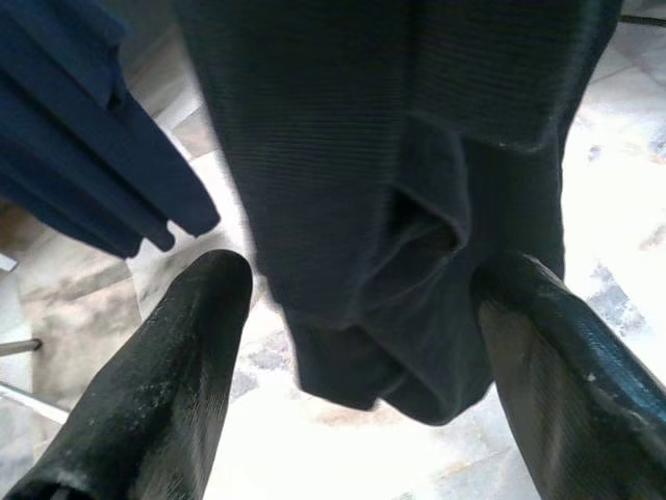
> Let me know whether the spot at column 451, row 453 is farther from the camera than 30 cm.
Yes.
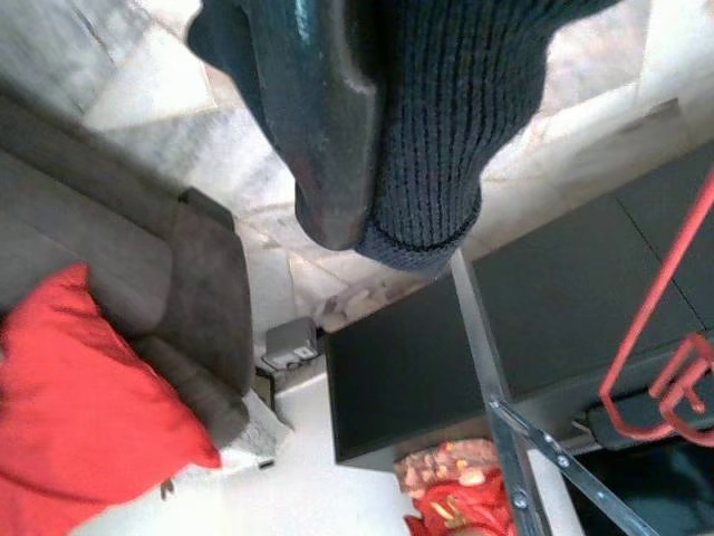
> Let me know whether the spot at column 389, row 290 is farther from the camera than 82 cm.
Yes.
